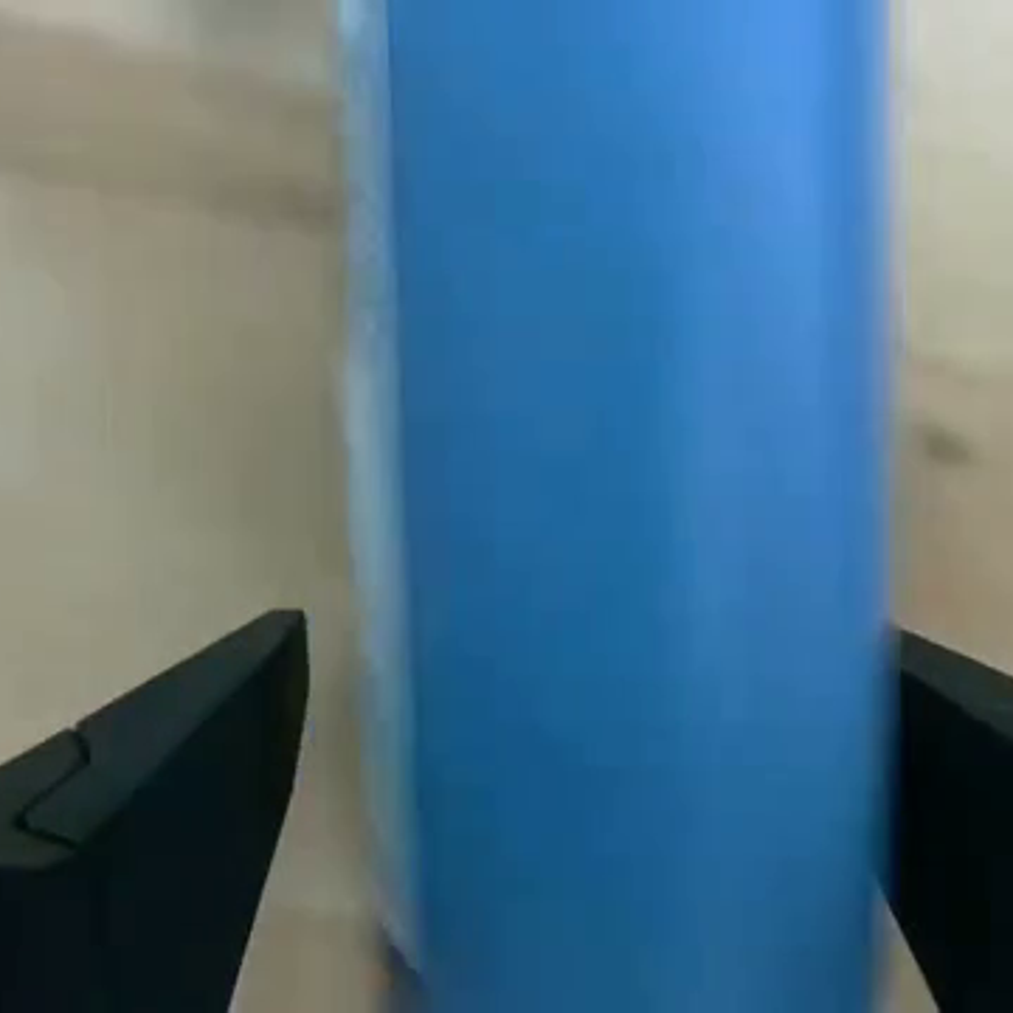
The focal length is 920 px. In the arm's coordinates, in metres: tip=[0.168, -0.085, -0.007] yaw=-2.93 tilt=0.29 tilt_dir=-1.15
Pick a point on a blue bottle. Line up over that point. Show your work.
Blue bottle: at (614, 479)
Going straight down, the gripper lands at: (578, 654)
Gap right in the picture ≈ 0.001 m
Gap up in the picture ≈ 0.023 m
Picture right, in the arm's axes = (cos(yaw), sin(yaw)) = (cos(-2.93), sin(-2.93)) = (-0.978, -0.210)
Picture up, in the arm's axes = (-sin(yaw), cos(yaw)) = (0.210, -0.978)
Move = gap right × picture right + gap up × picture up = 0.001 × (-0.978, -0.210) + 0.023 × (0.210, -0.978) = (0.004, -0.023) m
New position = tip + move = (0.168, -0.085) + (0.004, -0.023) = (0.172, -0.108) m
Distance to move = √(0.004² + (-0.023)²) = 0.023 m
Lined up already (within 0.02 m)? 0.023 ≥ 0.02, so no
